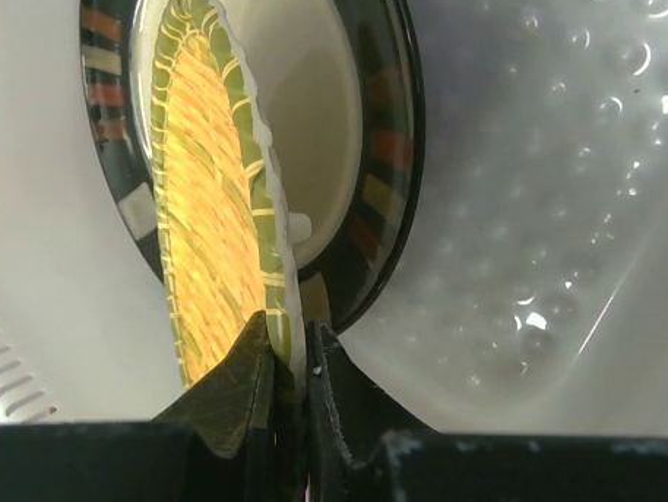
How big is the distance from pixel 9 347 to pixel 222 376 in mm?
223

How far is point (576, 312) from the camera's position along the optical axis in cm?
22.1

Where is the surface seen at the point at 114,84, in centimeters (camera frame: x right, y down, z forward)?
(-11.9, -9.0, 30.4)

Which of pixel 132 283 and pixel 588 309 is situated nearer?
pixel 588 309

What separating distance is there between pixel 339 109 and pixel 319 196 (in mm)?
38

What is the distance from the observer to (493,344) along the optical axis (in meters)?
0.248

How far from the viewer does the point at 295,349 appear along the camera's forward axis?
0.382 feet

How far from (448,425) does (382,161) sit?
14.1cm

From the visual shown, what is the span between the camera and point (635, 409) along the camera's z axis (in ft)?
0.712

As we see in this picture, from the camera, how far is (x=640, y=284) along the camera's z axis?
0.670ft

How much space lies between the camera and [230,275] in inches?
7.68

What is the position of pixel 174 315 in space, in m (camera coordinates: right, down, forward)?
(-0.071, 0.029, 0.251)

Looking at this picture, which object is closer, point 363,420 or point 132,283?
point 363,420

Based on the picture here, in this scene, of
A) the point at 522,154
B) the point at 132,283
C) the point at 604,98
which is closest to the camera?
the point at 604,98

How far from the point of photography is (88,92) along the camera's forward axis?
1.023 ft

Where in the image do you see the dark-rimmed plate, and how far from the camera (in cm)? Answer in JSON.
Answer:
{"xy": [382, 117], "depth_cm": 19.4}

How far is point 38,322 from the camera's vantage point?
0.931 feet

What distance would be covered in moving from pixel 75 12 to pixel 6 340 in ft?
0.570

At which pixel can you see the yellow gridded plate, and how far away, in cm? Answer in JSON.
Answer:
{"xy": [206, 218], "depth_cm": 20.9}
